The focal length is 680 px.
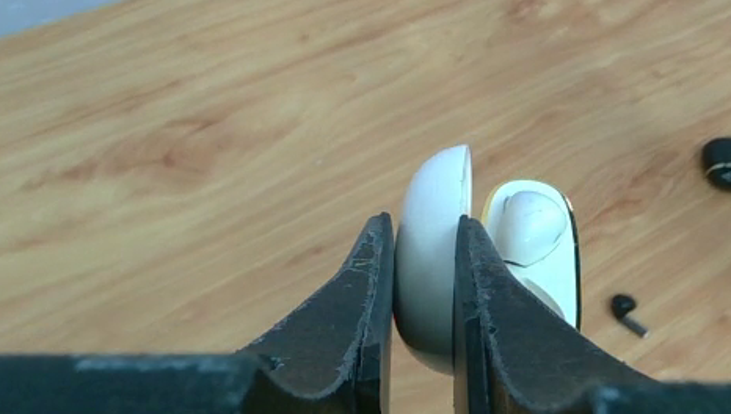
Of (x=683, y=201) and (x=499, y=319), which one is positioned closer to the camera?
(x=499, y=319)

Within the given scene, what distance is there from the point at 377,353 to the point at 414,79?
0.456m

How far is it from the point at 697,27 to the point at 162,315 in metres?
0.498

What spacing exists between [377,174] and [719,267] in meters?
0.253

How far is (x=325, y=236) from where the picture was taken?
458 millimetres

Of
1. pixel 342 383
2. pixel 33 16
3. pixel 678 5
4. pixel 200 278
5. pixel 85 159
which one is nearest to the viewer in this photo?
pixel 342 383

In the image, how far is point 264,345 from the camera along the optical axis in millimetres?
85

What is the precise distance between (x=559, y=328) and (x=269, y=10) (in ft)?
1.632

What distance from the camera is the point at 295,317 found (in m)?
0.094

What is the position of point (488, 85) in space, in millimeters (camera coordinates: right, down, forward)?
(98, -96, 525)

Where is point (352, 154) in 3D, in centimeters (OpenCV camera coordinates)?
(-0.9, -3.8, 48.8)

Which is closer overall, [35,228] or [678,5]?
[35,228]

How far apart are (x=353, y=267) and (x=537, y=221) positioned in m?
0.055

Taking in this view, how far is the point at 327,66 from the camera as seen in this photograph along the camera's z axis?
1.713 feet

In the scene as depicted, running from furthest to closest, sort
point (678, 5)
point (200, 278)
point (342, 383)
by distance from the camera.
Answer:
1. point (678, 5)
2. point (200, 278)
3. point (342, 383)

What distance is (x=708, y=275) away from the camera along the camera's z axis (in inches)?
18.21

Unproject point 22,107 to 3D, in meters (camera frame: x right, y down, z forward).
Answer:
(-0.235, -0.070, 0.487)

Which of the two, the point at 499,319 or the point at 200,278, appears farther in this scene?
the point at 200,278

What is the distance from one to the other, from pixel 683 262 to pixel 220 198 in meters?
0.324

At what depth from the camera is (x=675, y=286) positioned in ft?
1.498

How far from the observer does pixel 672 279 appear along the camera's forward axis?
45.9 cm

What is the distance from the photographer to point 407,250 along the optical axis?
0.136 meters

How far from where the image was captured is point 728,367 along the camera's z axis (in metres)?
0.432
